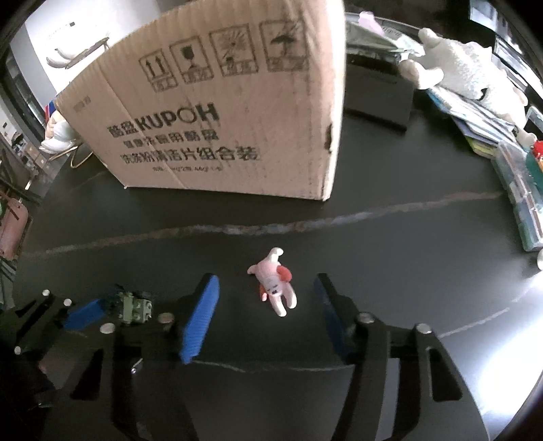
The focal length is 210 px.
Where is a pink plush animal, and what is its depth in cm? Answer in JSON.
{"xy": [274, 283], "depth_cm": 12.5}
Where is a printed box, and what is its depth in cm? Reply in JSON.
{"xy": [217, 112], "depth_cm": 9.9}
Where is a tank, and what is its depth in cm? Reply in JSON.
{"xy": [134, 305], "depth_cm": 10.4}
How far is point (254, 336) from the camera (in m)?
0.124
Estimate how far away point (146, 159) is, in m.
0.153
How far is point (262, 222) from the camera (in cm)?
16.4
